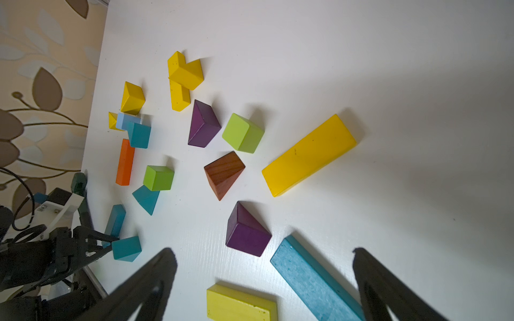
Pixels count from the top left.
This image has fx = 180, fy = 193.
To line the gripper up with the yellow bar at (x=239, y=304) in its own frame, it must move 0.128 meters down.
Relative to my fingers, the yellow bar at (x=239, y=304) is on my left.
For pointing at the long teal bar at (x=311, y=277), the required shift in the wrist image is down.
For the fingers to line up with the long teal bar at (x=311, y=277), the hand should shift 0.042 meters right.
Taken left-right from the claw, the orange bar at (x=124, y=162) is located 0.279 meters left.
In the photo, the purple wedge is found to the left of the gripper.
Along where the gripper points, the separation between its tips and the long teal bar at (x=311, y=277) is 0.033 meters.
